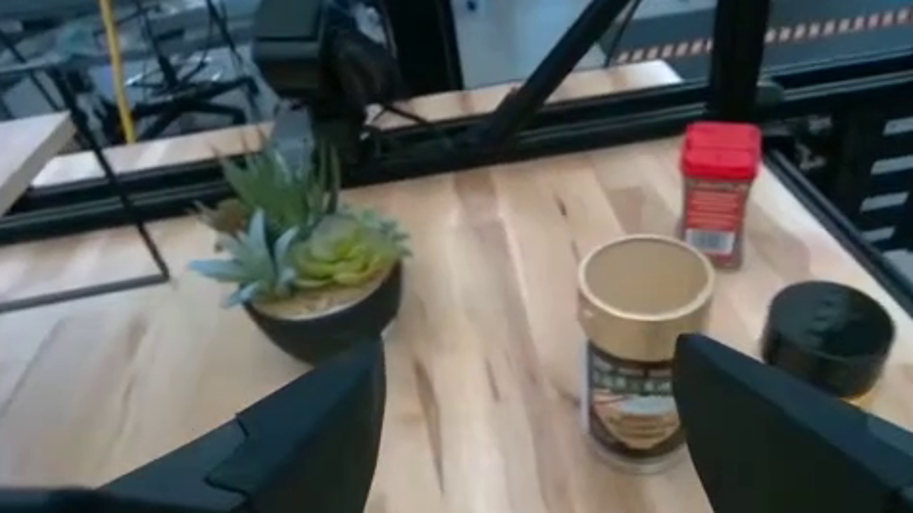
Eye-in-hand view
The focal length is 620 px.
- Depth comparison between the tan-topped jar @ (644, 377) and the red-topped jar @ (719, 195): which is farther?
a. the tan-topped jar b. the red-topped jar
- b. the red-topped jar
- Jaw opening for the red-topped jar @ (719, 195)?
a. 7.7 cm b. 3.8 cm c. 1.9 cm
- b. 3.8 cm
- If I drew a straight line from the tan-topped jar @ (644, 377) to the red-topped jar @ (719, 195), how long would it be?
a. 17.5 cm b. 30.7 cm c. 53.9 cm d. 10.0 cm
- a. 17.5 cm
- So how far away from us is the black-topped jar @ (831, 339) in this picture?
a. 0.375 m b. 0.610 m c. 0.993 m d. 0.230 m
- d. 0.230 m
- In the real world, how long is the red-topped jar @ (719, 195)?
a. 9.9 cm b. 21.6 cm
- a. 9.9 cm
